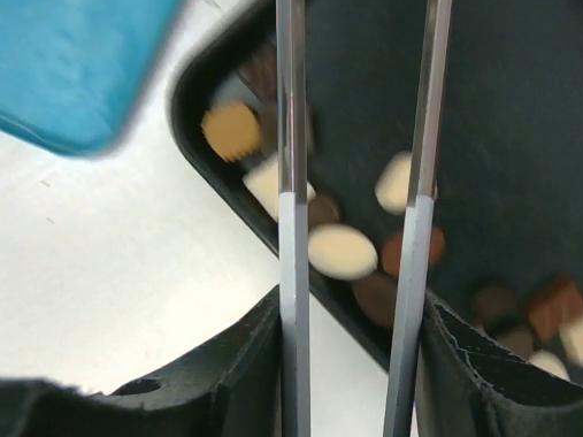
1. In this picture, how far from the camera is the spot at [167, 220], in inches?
around 11.6 inches
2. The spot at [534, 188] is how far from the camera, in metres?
around 0.275 metres
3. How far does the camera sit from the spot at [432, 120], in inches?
around 4.4 inches
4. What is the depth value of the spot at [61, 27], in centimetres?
around 28.5 centimetres
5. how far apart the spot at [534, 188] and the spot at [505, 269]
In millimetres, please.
around 51 millimetres
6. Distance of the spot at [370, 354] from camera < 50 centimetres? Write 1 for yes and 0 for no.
1
